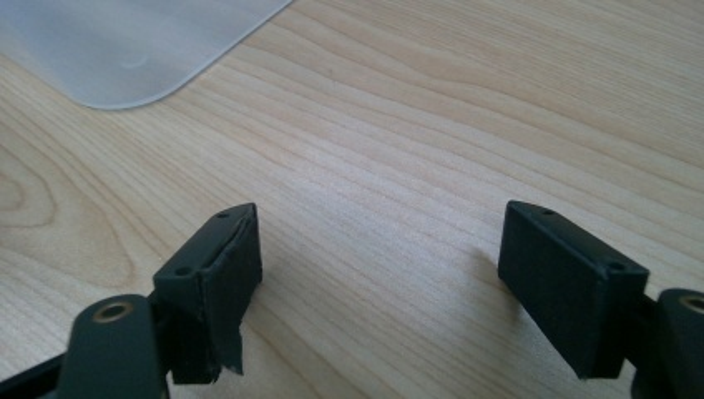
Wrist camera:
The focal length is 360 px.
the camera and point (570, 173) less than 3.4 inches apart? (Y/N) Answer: N
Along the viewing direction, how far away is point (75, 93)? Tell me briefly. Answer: Roughly 5.6 inches.
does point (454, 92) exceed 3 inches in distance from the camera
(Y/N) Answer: Y
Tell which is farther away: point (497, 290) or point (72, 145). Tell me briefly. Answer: The more distant is point (72, 145).
